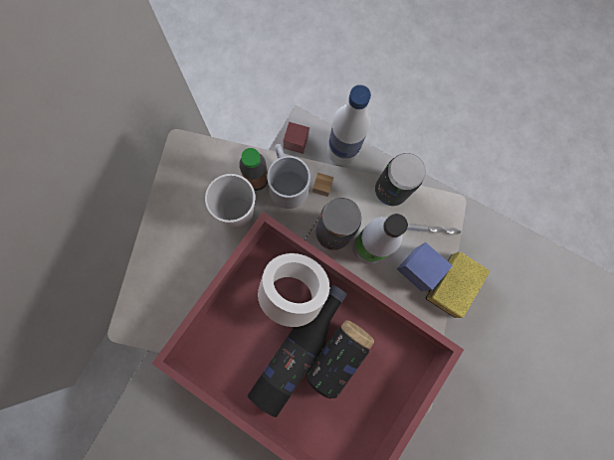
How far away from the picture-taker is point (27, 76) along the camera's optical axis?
666 millimetres

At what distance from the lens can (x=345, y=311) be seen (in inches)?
32.40

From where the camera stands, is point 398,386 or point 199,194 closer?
point 398,386

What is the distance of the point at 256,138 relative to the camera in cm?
164.6

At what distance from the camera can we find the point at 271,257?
2.741 feet

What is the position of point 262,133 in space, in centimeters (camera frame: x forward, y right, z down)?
(165.0, -16.1, -34.6)

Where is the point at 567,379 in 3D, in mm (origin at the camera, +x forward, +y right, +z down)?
(819, 463, 265)

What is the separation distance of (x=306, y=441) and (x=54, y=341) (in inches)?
30.17

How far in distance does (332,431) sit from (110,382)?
982 millimetres

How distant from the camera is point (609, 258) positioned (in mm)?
1610

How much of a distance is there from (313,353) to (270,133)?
41.63 inches

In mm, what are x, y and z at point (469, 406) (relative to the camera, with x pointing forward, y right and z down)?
(806, 283, 309)

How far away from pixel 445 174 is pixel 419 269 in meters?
0.958

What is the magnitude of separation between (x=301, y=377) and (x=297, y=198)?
0.298 m

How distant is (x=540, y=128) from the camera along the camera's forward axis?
1.688 m

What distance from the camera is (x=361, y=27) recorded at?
1737 millimetres

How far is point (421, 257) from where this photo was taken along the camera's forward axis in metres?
0.780

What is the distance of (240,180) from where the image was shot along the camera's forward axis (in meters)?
0.764

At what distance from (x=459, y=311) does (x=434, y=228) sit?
0.157 meters
